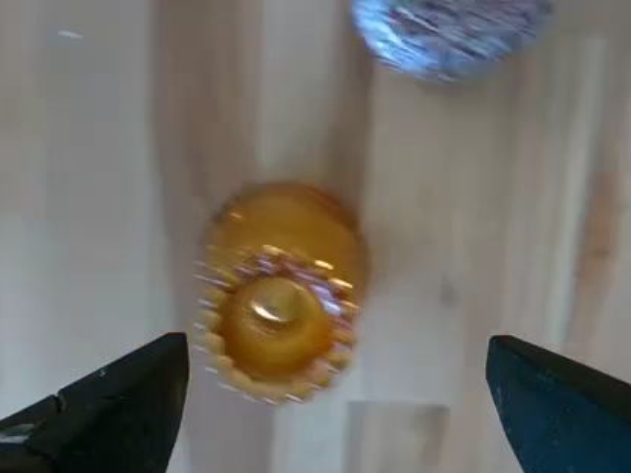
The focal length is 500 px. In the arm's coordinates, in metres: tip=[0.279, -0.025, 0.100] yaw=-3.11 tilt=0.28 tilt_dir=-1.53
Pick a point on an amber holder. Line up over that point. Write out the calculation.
Amber holder: pixel (279, 313)
Going straight down, the gripper lands at: (336, 356)
Error right in the image ≈ -0.014 m
Error up in the image ≈ 0.010 m
Image right, in the arm's axes = (cos(yaw), sin(yaw)) = (cos(-3.11), sin(-3.11)) = (-1.000, -0.032)
Image up, in the arm's axes = (-sin(yaw), cos(yaw)) = (0.032, -1.000)
Move = error right · image right + error up · image up = -0.014 · (-1.000, -0.032) + 0.010 · (0.032, -1.000) = (0.014, -0.010) m
Goal = tip + move = (0.279, -0.025) + (0.014, -0.010) = (0.293, -0.035) m
Distance to move = √(0.014² + (-0.010)²) = 0.017 m
Lined up before the move (within 0.02 m)? 0.017 < 0.02, so yes
